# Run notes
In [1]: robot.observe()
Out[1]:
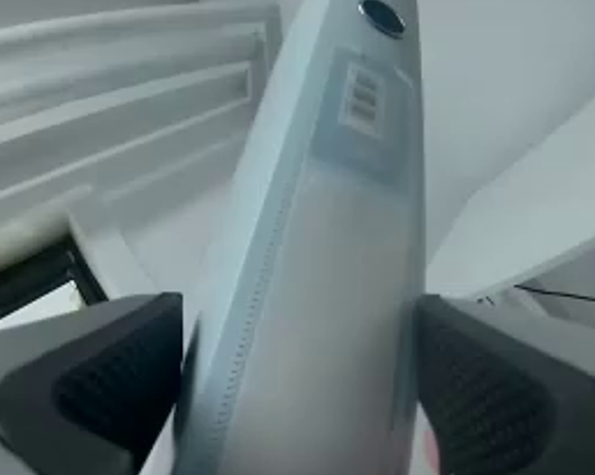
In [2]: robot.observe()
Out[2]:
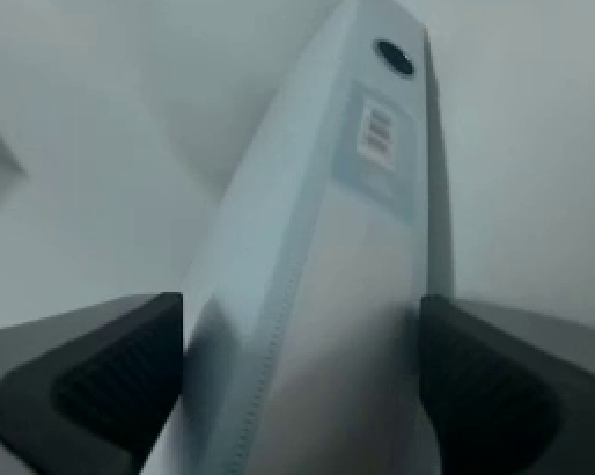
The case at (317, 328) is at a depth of 9.1 cm.
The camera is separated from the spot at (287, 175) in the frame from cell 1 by 9.7 cm.
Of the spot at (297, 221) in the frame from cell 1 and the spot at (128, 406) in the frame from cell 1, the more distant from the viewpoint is the spot at (297, 221) in the frame from cell 1.
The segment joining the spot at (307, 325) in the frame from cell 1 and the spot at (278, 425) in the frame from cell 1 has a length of 2.4 cm.
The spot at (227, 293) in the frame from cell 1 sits 8.8 cm from the camera.
